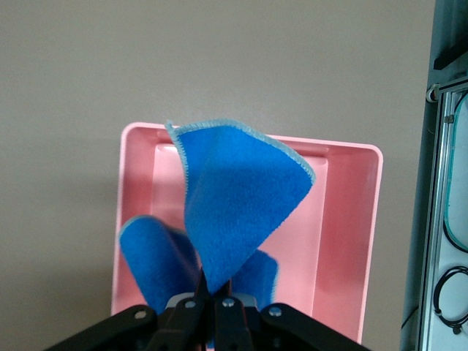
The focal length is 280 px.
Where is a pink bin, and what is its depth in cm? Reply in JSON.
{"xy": [320, 248], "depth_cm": 36.9}
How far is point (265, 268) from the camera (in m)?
0.16
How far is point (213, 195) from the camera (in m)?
0.14
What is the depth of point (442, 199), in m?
1.06
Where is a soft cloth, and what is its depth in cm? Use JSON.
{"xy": [247, 180], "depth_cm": 14.4}
